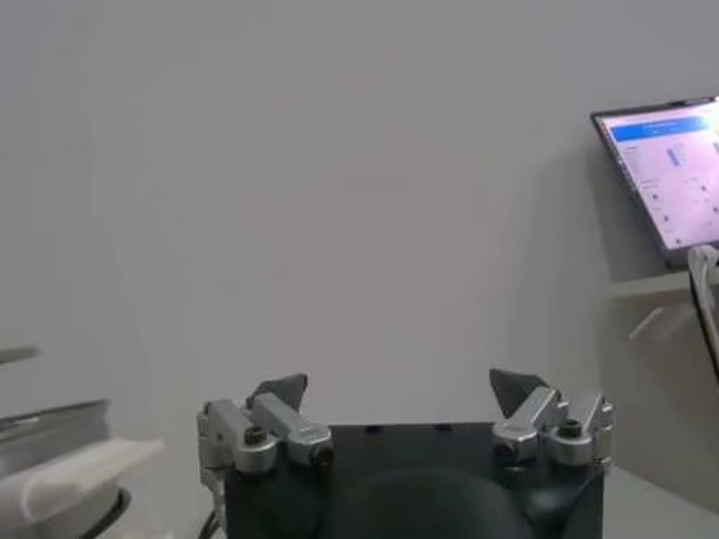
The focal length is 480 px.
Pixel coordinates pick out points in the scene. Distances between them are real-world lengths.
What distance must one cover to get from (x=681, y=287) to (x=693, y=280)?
42 millimetres

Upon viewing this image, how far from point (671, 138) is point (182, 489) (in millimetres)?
775

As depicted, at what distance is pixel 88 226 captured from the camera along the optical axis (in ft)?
2.055

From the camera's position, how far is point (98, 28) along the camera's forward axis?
64.0 cm

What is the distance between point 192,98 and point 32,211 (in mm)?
244

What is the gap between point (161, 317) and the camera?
0.615 meters

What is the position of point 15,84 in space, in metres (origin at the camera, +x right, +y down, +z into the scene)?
(-0.430, -0.232, 0.629)

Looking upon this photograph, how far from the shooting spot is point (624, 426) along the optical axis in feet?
2.013

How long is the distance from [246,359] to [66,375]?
213 millimetres

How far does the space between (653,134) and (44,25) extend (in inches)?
31.62

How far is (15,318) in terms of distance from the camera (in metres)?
0.605

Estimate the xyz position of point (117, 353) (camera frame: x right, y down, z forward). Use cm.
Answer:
(-29.6, 10.4, 60.6)

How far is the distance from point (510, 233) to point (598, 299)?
0.149 meters

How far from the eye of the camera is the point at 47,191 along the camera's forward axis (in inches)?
24.62

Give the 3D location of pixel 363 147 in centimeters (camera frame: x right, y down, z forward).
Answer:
(0.7, -16.0, 63.5)

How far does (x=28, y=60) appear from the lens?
0.632m

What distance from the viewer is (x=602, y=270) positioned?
0.635m

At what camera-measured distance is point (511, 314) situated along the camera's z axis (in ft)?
2.049
